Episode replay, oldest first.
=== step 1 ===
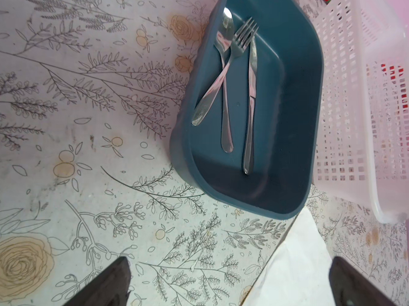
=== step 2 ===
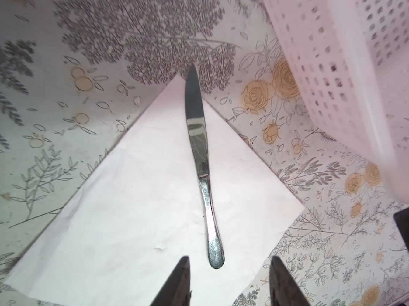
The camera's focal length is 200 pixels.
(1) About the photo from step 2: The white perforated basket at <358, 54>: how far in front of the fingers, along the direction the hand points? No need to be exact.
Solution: 2 inches along the approach axis.
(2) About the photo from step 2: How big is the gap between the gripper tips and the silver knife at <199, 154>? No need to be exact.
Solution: My estimate: 4 inches.
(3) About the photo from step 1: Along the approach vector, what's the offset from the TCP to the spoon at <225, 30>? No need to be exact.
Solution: 9 inches from the fingertips.
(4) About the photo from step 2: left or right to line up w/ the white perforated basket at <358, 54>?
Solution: That's right.
